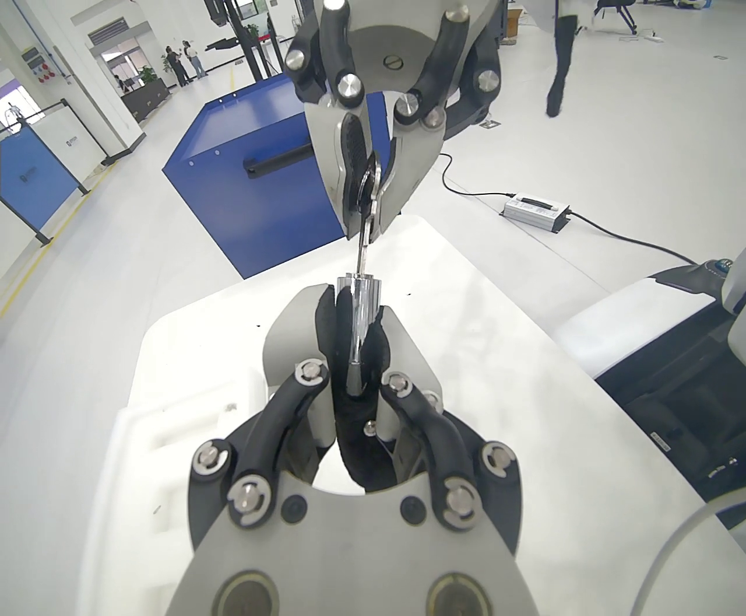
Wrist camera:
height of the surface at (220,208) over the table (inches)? Its height is 4.6 in.
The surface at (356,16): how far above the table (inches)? It's 12.6 in up.
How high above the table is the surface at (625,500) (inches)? It's 0.0 in up.
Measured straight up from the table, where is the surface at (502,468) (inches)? It's 9.5 in up.
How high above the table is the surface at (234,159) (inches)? Its height is 7.4 in.
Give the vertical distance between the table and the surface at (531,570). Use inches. Its height is 0.0 in.
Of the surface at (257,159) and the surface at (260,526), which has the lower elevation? The surface at (257,159) is lower.
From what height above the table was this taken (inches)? It's 12.7 in up.
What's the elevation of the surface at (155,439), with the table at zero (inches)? It's 1.2 in up.
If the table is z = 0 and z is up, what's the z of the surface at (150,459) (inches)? Its height is 1.2 in.
